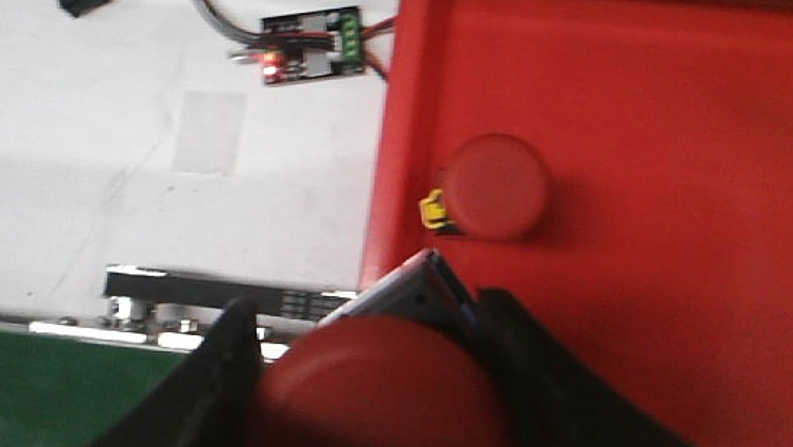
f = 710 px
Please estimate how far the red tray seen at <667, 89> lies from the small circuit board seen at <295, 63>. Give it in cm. 17.2 centimetres
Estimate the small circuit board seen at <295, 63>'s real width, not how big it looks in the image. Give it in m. 0.033 metres
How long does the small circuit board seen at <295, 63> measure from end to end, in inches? 2.0 inches
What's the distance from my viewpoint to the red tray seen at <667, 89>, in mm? 324 millimetres
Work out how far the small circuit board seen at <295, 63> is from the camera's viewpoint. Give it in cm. 34.4 centimetres
